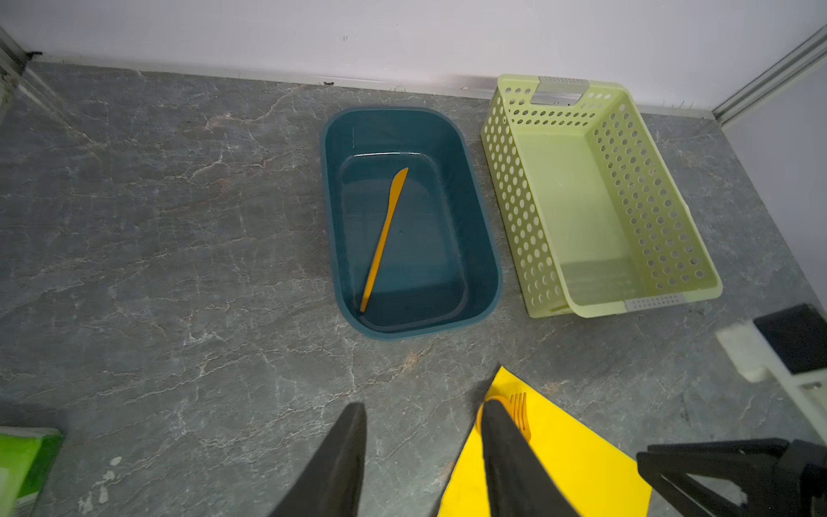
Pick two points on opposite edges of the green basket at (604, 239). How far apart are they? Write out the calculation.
True size: about 29.4 cm
Edge pixels: (565, 79), (628, 311)
Size in pixels = sqrt((628 - 565)^2 + (311 - 79)^2) = 240 px
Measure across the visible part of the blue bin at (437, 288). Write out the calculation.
True size: about 24.5 cm
Edge pixels: (389, 107), (426, 333)
Size in pixels = sqrt((426 - 389)^2 + (333 - 107)^2) = 229 px
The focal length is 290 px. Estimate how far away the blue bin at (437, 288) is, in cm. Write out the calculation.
Depth = focal length * true size / size in pixels = 290 * 24.5 / 229 = 31.0 cm
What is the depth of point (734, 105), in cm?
61.1
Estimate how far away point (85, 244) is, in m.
0.29
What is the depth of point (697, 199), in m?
0.50
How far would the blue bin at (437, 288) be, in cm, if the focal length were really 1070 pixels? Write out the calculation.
Depth = focal length * true size / size in pixels = 1070 * 24.5 / 229 = 114.5 cm
